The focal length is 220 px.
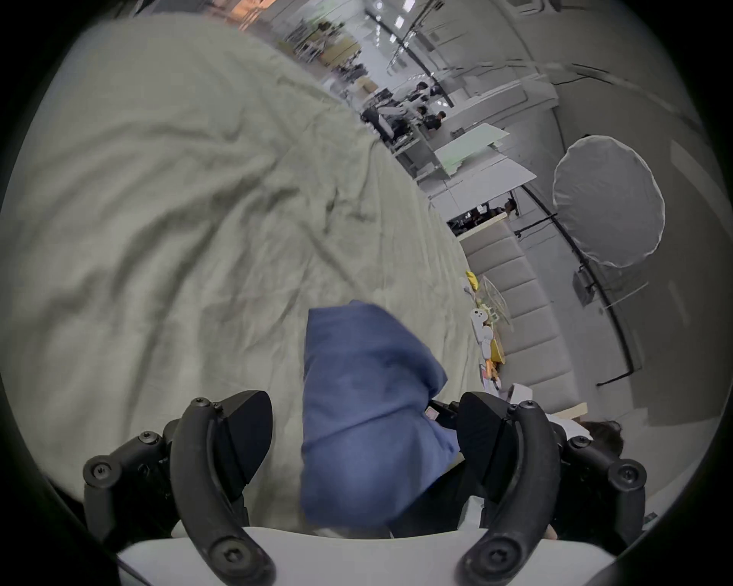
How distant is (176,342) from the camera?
0.086m

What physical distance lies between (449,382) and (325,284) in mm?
303

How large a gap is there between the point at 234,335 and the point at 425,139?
4.276m

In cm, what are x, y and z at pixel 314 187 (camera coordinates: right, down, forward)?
(-6.5, -13.3, 24.6)

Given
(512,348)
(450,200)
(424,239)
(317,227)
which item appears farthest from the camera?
(450,200)

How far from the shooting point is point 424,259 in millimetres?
496

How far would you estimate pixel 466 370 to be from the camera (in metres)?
0.471

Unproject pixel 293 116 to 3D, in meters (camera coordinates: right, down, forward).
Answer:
(-0.126, -0.302, 0.276)

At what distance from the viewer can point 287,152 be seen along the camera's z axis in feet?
0.747

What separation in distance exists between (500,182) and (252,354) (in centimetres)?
336.7

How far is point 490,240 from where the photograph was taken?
113.6cm

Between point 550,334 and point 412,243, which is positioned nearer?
point 412,243

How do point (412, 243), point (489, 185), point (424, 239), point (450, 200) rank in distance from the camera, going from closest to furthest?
point (412, 243) → point (424, 239) → point (489, 185) → point (450, 200)

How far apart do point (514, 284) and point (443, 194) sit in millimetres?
2832

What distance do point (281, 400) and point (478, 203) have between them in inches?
121.20

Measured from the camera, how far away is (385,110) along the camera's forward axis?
9.432 feet

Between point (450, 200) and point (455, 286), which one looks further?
point (450, 200)

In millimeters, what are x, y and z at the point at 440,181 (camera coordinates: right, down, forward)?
(1344, -2069, 3500)

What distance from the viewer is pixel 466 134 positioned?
338.0 cm

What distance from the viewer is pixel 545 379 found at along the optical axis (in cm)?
65.8

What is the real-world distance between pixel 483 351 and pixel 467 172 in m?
3.575

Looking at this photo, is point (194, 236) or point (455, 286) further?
point (455, 286)

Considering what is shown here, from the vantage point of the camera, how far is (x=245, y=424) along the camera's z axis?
71 millimetres
